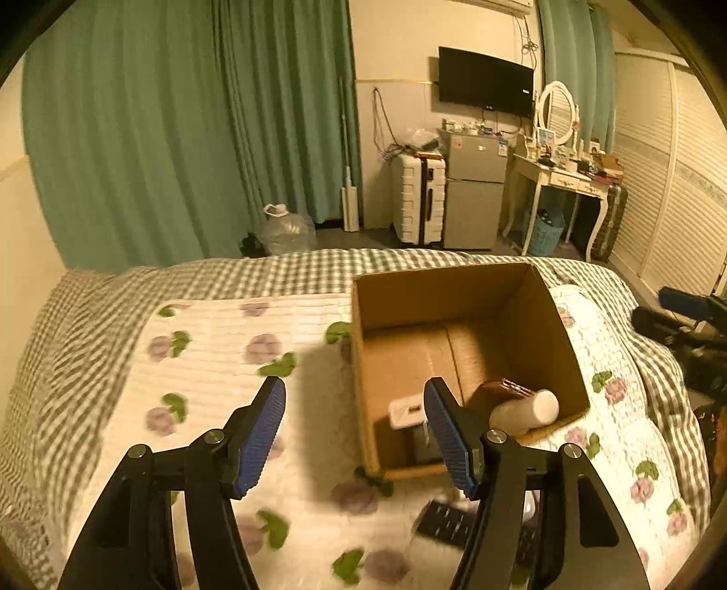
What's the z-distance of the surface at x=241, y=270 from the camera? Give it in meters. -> 0.478 meters, roughly.
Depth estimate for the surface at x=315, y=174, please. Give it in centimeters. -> Estimated at 190.3 centimeters.
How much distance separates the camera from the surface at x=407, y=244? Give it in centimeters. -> Estimated at 190.1 centimeters.
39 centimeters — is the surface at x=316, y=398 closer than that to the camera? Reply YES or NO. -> YES
